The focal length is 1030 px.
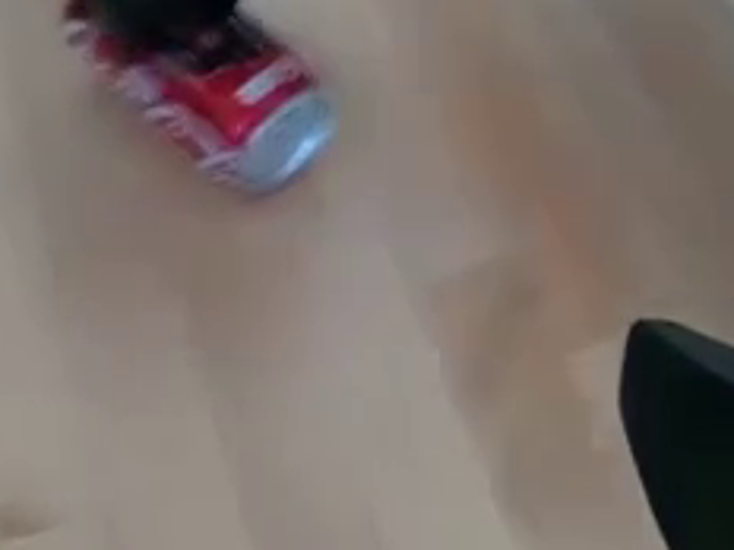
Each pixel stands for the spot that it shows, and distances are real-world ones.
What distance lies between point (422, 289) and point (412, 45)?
0.435 feet

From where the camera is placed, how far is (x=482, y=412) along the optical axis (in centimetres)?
41.9

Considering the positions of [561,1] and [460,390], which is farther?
[561,1]

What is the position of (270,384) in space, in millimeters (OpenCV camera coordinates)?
(-40, 43, 417)

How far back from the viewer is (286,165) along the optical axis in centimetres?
44.4

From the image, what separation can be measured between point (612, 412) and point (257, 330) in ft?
0.462

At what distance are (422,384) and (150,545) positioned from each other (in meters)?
0.123

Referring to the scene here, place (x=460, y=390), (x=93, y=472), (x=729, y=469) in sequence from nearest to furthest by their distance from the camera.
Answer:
(x=729, y=469) < (x=93, y=472) < (x=460, y=390)

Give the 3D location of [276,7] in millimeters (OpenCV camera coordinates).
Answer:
(-46, -134, 511)

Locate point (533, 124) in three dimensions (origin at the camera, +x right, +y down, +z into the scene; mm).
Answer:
(73, -69, 486)

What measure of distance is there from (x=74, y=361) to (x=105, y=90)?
14.1 cm

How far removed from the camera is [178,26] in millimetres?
424

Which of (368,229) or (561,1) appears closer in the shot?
(368,229)

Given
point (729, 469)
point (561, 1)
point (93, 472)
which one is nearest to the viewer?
point (729, 469)

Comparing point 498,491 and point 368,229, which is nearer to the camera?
point 498,491

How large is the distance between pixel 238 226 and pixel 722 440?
1.189 ft

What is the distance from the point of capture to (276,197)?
1.503ft

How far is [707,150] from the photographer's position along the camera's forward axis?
0.486 metres

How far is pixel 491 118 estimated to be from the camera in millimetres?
487

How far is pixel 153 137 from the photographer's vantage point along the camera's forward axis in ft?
1.539

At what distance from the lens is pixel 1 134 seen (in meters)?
0.464

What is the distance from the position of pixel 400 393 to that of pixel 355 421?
21 millimetres

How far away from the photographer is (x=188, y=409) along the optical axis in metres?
0.408
